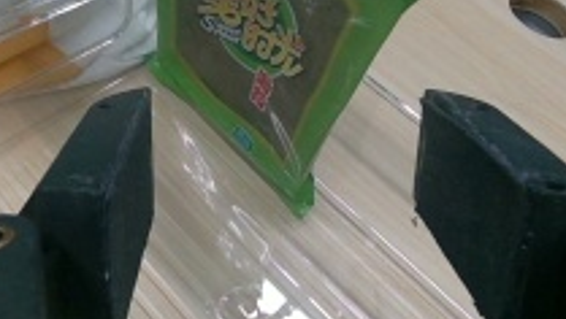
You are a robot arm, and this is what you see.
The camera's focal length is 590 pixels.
Okay, pixel x=20, y=109 versus pixel x=542, y=20: which one's closer to the camera? Format: JSON
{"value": "pixel x=20, y=109"}
Is pixel x=469, y=90 less than 0.76 metres from the camera? Format: JSON
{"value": true}
Looking at this photo, what's the depth of pixel x=31, y=171? Measure in m. Format: JSON
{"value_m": 0.265}
Estimate the distance from the camera to pixel x=274, y=136. Measure in m. Format: JSON
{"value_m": 0.254}
Under 0.2 metres from the camera, pixel x=434, y=31? Format: JSON
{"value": false}
